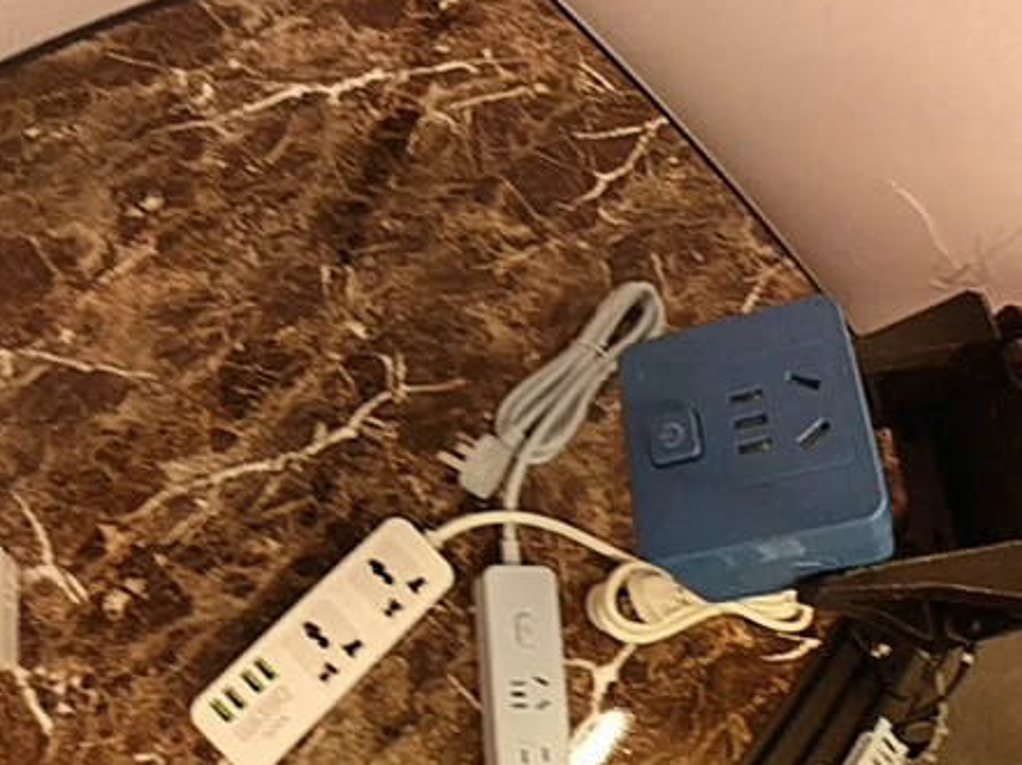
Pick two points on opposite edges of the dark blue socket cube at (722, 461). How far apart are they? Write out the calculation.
True size: about 5.8 cm
Endpoints: (631, 484), (869, 425)
Size in the image = sqrt((869 - 631)^2 + (484 - 425)^2) = 245 px
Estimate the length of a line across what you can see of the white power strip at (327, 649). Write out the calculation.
True size: about 5.0 cm
Endpoints: (290, 611), (358, 680)
Size in the image = sqrt((358 - 290)^2 + (680 - 611)^2) = 97 px
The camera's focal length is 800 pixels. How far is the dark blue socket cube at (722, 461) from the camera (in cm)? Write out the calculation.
Depth = focal length * true size / size in the image = 800 * 5.8 / 245 = 18.9 cm
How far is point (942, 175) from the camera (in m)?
0.620
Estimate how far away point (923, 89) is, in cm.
58.6
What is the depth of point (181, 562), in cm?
39.7
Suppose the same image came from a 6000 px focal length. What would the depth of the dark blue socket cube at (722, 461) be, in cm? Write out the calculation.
Depth = focal length * true size / size in the image = 6000 * 5.8 / 245 = 142.0 cm
